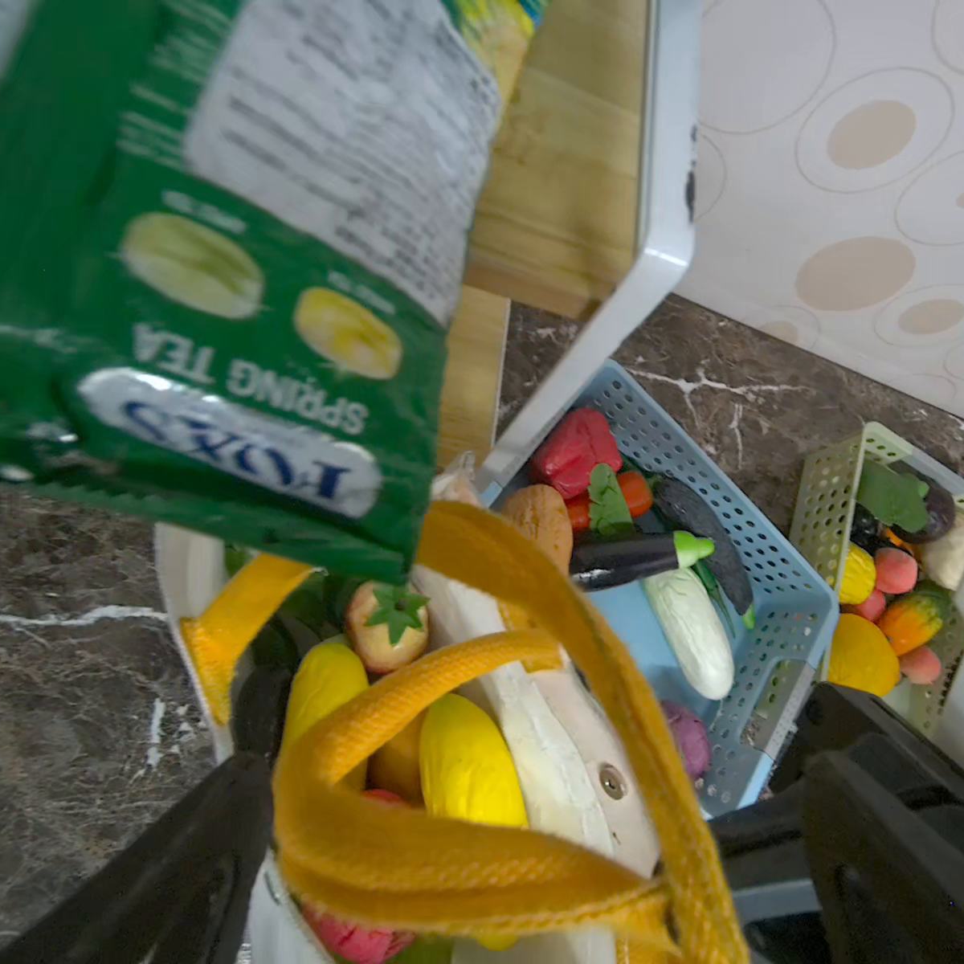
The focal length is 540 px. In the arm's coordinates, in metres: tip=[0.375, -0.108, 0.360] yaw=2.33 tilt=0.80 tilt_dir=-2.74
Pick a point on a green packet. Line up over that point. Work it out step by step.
Green packet: pixel (119, 218)
Where the gripper would land: (370, 681)
Gap right in the picture ≈ -0.068 m
Gap up in the picture ≈ 0.080 m
Picture right, in the arm's axes = (cos(yaw), sin(yaw)) = (cos(2.33), sin(2.33)) = (-0.688, 0.725)
Picture up, in the arm's axes = (-sin(yaw), cos(yaw)) = (-0.725, -0.688)
Move = gap right × picture right + gap up × picture up = -0.068 × (-0.688, 0.725) + 0.080 × (-0.725, -0.688) = (-0.011, -0.104) m
Goal = tip + move = (0.375, -0.108) + (-0.011, -0.104) = (0.364, -0.212) m
Distance to move = √((-0.011)² + (-0.104)²) = 0.105 m
Already lined up (within 0.02 m)? 0.105 ≥ 0.02, so no
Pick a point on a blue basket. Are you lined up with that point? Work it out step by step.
Blue basket: pixel (778, 651)
Where the gripper would land: (370, 681)
Gap right in the picture ≈ 0.341 m
Gap up in the picture ≈ 0.017 m
Picture right, in the arm's axes = (cos(yaw), sin(yaw)) = (cos(2.33), sin(2.33)) = (-0.688, 0.725)
Picture up, in the arm's axes = (-sin(yaw), cos(yaw)) = (-0.725, -0.688)
Move = gap right × picture right + gap up × picture up = 0.341 × (-0.688, 0.725) + 0.017 × (-0.725, -0.688) = (-0.247, 0.236) m
Goal = tip + move = (0.375, -0.108) + (-0.247, 0.236) = (0.128, 0.128) m
Distance to move = √((-0.247)² + 0.236²) = 0.342 m
Lined up (within 0.02 m)? 0.342 ≥ 0.02, so no
